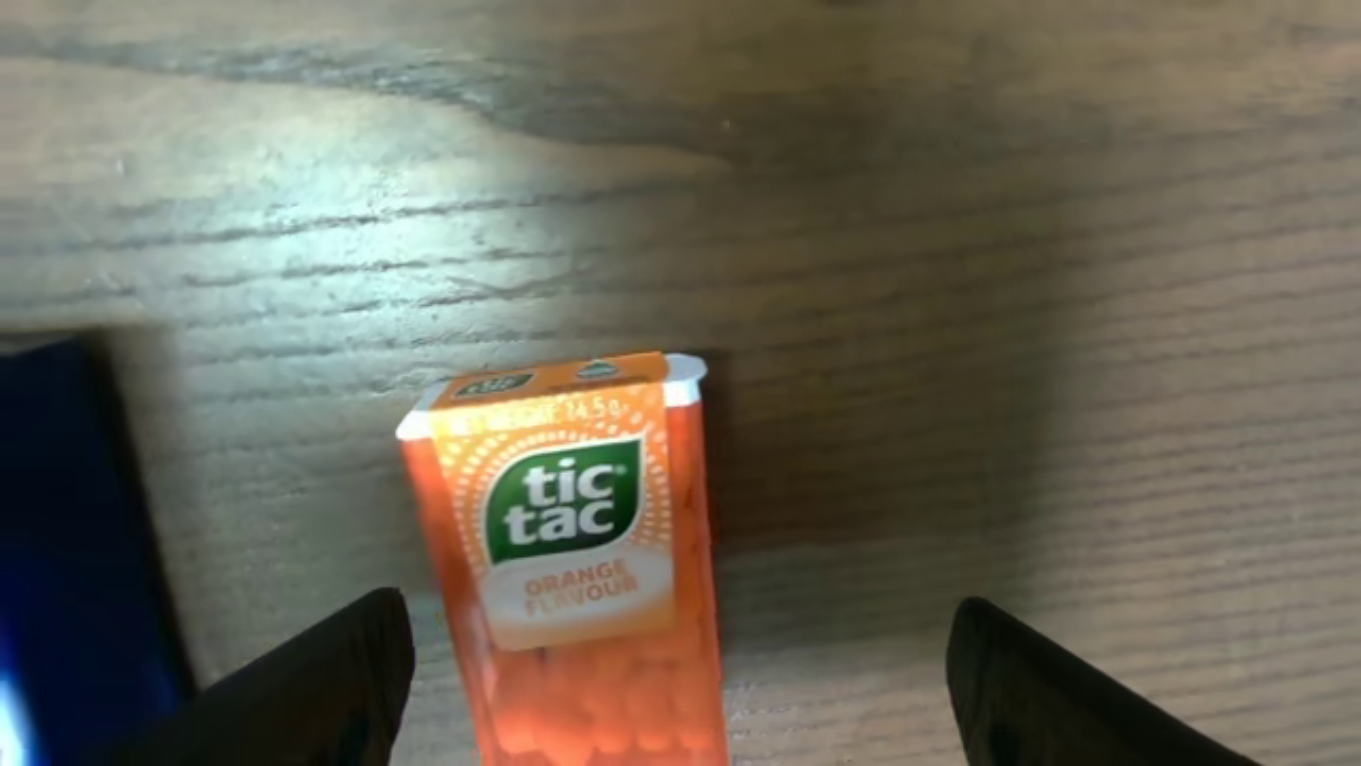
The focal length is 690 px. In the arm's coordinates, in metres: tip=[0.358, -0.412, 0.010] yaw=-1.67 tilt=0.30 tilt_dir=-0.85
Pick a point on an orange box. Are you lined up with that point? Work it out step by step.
Orange box: at (556, 450)
Going straight down, the gripper lands at: (667, 639)
Error right in the image ≈ -0.014 m
Error up in the image ≈ 0.030 m
Image right, in the arm's axes = (cos(yaw), sin(yaw)) = (cos(-1.67), sin(-1.67)) = (-0.099, -0.995)
Image up, in the arm's axes = (-sin(yaw), cos(yaw)) = (0.995, -0.099)
Move = error right × image right + error up × image up = -0.014 × (-0.099, -0.995) + 0.030 × (0.995, -0.099) = (0.031, 0.011) m
Goal = tip + move = (0.358, -0.412) + (0.031, 0.011) = (0.389, -0.401) m
Distance to move = √(0.031² + 0.011²) = 0.033 m
Lined up (within 0.02 m)? 0.033 ≥ 0.02, so no
